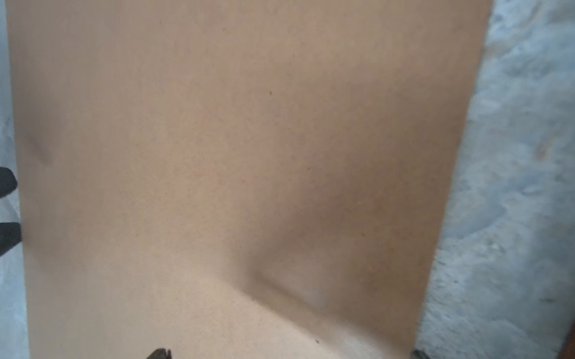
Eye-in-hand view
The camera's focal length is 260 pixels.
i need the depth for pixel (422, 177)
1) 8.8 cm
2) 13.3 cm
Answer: 1) 8.8 cm
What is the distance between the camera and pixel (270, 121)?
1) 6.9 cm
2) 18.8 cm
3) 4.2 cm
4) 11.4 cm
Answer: 4) 11.4 cm
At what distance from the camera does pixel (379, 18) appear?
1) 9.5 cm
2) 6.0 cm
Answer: 1) 9.5 cm
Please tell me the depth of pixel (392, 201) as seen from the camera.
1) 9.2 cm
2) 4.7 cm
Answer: 1) 9.2 cm
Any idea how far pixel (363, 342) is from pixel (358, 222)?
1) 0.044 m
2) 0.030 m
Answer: 1) 0.044 m
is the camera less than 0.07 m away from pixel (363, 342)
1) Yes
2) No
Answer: 2) No
